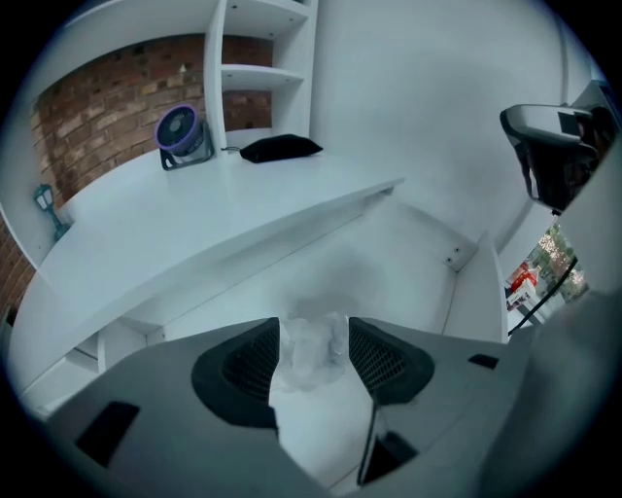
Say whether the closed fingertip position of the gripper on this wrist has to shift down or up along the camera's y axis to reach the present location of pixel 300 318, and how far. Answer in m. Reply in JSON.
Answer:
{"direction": "down", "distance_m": 0.045}

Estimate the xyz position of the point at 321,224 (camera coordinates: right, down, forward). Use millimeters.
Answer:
(15, -46, 285)

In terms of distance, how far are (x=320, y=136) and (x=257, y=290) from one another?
0.733m

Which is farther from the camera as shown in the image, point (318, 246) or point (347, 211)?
point (347, 211)

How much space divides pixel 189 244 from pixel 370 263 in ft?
0.912

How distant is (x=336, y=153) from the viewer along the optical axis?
0.601 metres

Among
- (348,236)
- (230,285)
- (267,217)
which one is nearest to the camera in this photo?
(267,217)

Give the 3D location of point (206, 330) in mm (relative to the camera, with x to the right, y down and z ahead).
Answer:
(-148, 115, 161)

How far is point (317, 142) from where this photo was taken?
2.101ft

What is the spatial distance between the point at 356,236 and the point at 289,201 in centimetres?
20.0

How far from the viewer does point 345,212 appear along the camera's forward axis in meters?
0.325

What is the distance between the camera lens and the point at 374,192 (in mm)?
245

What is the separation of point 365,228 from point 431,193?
0.303 metres

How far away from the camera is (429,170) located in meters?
0.375

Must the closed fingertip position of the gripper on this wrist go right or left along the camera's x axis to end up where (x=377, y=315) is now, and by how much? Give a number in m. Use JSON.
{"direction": "right", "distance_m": 0.087}

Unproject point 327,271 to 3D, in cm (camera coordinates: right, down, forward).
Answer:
(2.4, 4.3, 25.1)

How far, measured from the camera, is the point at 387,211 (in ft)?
1.141

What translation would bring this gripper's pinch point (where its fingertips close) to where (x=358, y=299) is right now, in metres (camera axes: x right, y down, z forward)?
(0.062, 0.027, 0.107)

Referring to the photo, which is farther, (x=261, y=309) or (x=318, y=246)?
(x=318, y=246)

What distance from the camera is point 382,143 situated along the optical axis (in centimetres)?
44.1

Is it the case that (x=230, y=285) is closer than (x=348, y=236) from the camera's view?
Yes

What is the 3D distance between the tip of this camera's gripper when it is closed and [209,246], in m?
0.112

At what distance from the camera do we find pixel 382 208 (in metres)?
0.354

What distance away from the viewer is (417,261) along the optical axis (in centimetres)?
28.1

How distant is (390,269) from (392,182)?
185 millimetres

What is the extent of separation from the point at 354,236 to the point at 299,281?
16.7cm

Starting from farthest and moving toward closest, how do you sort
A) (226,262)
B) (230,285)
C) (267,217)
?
(230,285) > (226,262) > (267,217)
